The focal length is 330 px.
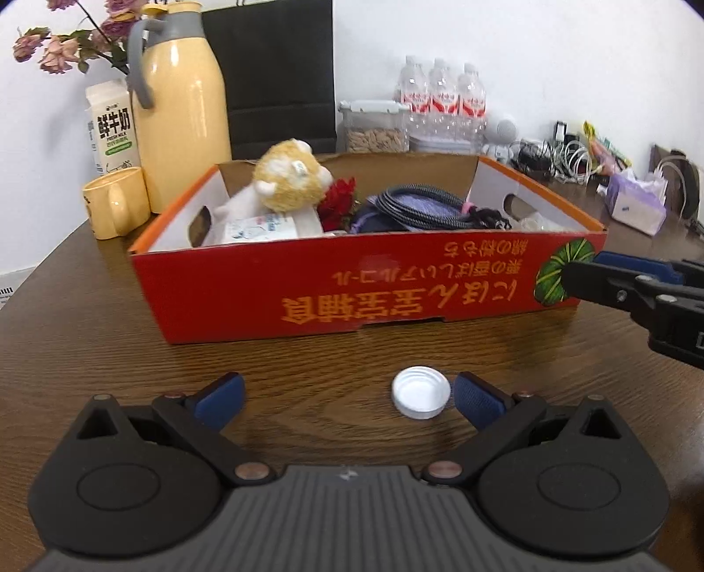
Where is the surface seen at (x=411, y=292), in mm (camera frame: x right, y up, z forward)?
(37, 1, 196)

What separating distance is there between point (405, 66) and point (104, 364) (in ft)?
2.243

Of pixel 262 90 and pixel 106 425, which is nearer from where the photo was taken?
pixel 106 425

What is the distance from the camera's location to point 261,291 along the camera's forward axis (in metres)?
0.181

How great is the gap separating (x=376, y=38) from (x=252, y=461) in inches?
27.64

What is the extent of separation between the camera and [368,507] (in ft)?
0.163

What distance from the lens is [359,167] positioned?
36.6 centimetres

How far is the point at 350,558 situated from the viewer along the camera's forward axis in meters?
0.038

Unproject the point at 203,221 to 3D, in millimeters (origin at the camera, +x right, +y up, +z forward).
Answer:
(-134, 66, 274)

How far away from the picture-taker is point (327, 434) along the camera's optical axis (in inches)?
5.99

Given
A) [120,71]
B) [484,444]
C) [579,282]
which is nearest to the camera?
[484,444]

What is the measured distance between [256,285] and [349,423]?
8.9 centimetres

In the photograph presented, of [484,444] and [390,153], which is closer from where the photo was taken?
[484,444]

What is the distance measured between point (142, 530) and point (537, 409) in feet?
0.329

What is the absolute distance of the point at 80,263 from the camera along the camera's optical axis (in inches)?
12.02

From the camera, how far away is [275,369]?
0.614ft

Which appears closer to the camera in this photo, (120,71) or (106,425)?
(106,425)

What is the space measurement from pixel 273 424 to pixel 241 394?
3.4 centimetres

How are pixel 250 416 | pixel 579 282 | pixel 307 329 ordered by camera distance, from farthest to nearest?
pixel 307 329 > pixel 250 416 > pixel 579 282

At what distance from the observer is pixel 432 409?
6.12 inches

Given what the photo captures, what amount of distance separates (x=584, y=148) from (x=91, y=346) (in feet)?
3.071

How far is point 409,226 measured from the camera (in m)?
0.245

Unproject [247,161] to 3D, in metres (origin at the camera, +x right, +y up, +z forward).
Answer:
(-0.117, 0.151, 0.342)
